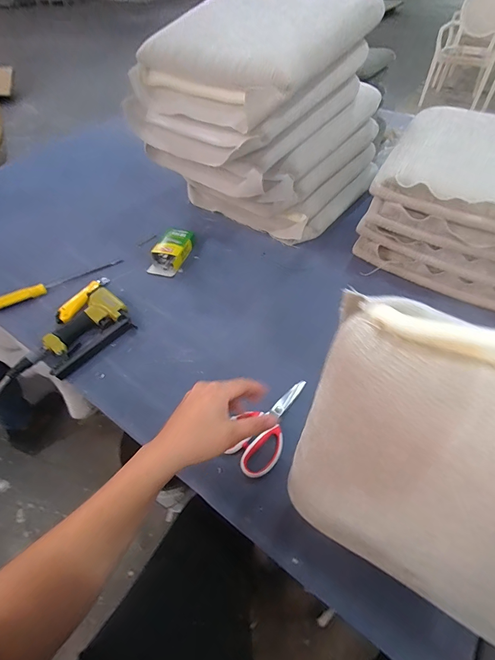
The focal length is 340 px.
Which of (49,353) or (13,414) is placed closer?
(49,353)

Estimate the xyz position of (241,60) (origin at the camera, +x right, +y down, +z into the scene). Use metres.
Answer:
(-0.012, -0.551, 0.689)

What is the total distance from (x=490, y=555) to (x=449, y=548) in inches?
1.20

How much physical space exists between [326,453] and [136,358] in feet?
1.616

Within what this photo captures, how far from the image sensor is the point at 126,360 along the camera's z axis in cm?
68.1

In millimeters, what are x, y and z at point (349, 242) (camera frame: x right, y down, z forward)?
(274, -234, 906)

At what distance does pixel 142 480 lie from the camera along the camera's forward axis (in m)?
0.377

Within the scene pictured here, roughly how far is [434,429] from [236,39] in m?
0.856

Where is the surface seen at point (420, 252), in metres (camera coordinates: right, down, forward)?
(0.379, -0.170, 0.738)

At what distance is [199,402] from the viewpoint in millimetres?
412

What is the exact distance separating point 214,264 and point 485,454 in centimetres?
77.4

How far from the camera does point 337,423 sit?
0.251 metres

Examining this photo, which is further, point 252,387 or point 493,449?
point 252,387

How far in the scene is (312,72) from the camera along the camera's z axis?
661 millimetres

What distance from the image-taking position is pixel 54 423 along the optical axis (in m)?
1.467

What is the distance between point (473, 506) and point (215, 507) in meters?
0.386

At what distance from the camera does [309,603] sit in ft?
3.407

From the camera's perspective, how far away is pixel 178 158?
905 millimetres

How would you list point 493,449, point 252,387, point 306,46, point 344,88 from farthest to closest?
point 344,88 → point 306,46 → point 252,387 → point 493,449

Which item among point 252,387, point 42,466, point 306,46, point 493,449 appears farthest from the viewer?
point 42,466

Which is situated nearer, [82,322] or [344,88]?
[82,322]

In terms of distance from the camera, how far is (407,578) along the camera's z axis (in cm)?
37.0

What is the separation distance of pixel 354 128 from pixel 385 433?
0.935 m
